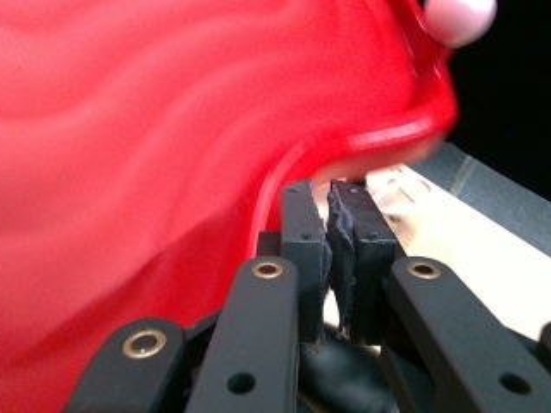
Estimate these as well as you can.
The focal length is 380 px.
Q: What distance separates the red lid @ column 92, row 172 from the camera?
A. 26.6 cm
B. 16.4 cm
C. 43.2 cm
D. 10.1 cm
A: D
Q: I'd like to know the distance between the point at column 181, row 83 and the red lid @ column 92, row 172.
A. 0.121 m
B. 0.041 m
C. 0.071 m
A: B
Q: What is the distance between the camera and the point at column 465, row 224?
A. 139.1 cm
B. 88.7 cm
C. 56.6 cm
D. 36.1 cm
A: C
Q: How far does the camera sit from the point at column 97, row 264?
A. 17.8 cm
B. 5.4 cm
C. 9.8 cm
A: C
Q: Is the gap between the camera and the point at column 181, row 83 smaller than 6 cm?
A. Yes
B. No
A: B
